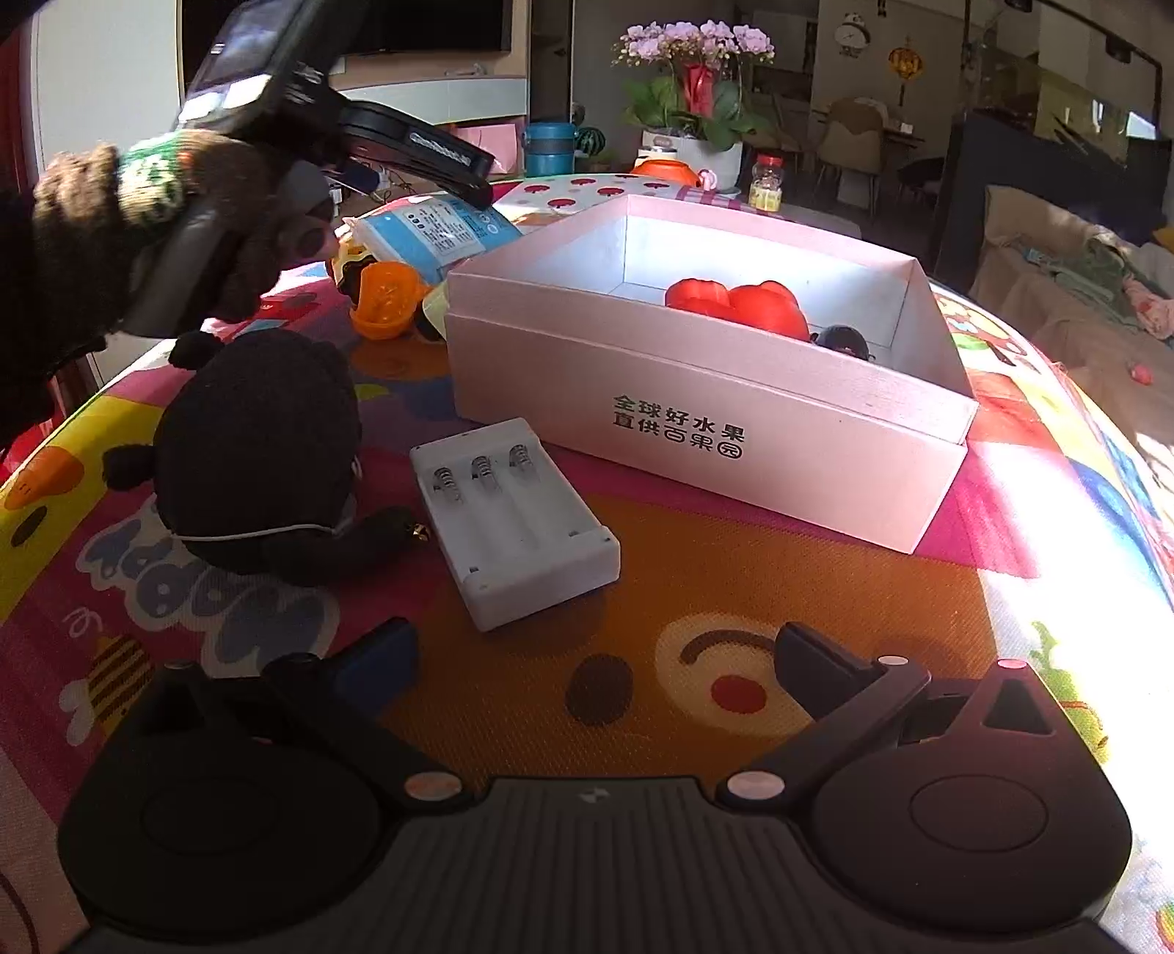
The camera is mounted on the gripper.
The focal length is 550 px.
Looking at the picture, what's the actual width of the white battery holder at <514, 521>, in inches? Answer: 1.9
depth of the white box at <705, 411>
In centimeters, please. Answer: 18.3
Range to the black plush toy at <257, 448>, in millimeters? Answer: 141
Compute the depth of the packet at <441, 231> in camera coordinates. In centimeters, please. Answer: 31.9
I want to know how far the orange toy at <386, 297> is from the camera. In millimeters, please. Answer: 283
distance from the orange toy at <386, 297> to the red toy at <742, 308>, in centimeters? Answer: 19.6
